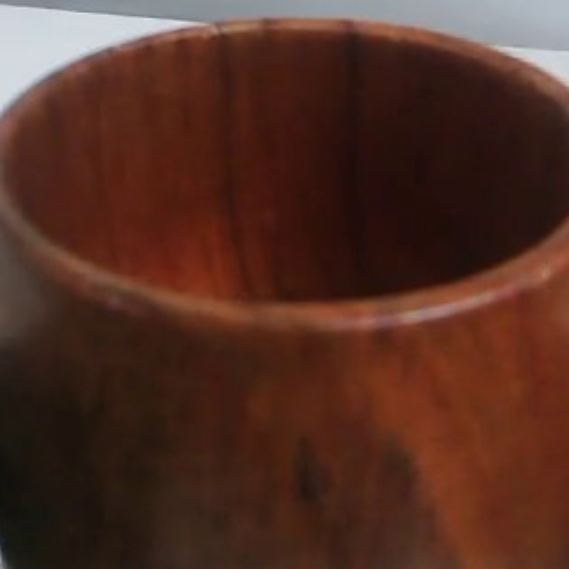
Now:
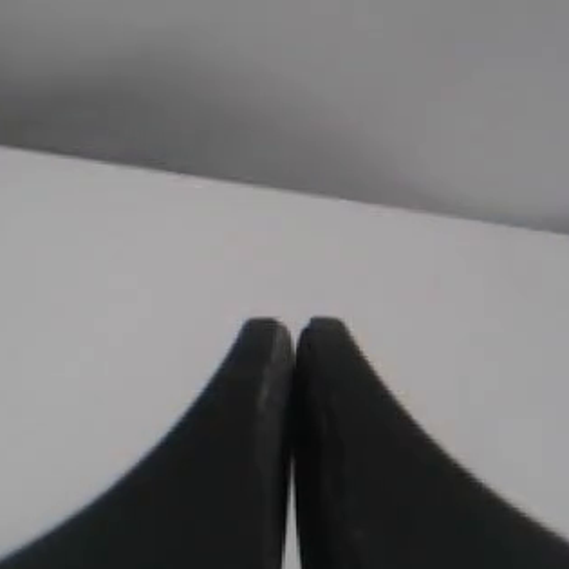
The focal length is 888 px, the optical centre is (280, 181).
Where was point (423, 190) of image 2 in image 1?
[499, 24]
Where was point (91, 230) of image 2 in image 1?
hidden
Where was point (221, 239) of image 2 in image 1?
hidden
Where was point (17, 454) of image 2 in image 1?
hidden
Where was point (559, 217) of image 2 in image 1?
out of view
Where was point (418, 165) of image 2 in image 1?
out of view
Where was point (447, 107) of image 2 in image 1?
out of view
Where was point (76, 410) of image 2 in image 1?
hidden
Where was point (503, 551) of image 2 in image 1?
on the gripper
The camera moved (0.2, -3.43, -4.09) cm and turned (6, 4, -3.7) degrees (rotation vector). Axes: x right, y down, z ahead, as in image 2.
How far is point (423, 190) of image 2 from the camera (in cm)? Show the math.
Same point in image 1: (499, 24)
Lens distortion: small
With the camera's turn undone = (499, 24) rotated by (-6, -4, 3.7) degrees = (438, 132)
Disparity in y = 132 − 190 = -58 px
Pixels from centre = 132 − 181 = -49 px
Depth = (focal length × move down − pixels from centre × move ahead) ÷ disparity = (888 × (-3.43) − (-49) × (-4.09)) ÷ (-58) = (-3045.84 − 200.41) ÷ (-58) = -3246.25 ÷ (-58) = 56.0 cm
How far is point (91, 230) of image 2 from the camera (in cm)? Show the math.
Same point in image 1: hidden, so can't triangulate
Depth by eye ≈ 50.4 cm
